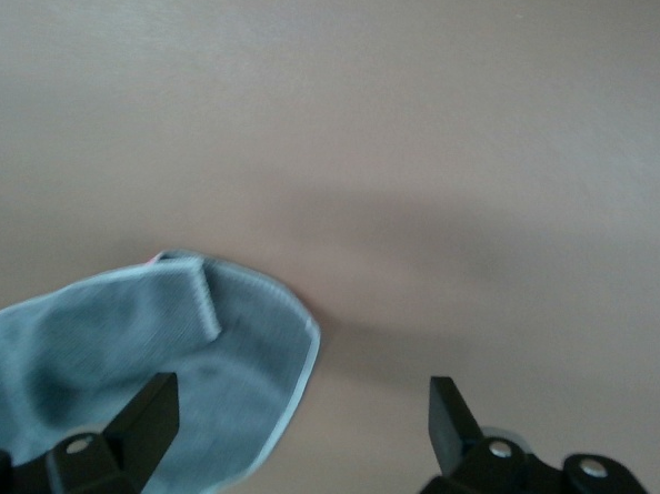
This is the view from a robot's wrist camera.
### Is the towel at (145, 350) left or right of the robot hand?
Left.

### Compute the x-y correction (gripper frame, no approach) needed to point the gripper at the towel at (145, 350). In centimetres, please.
Left 10.3 centimetres / down 2.4 centimetres.

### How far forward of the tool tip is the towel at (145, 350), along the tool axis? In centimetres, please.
~9.2 centimetres.

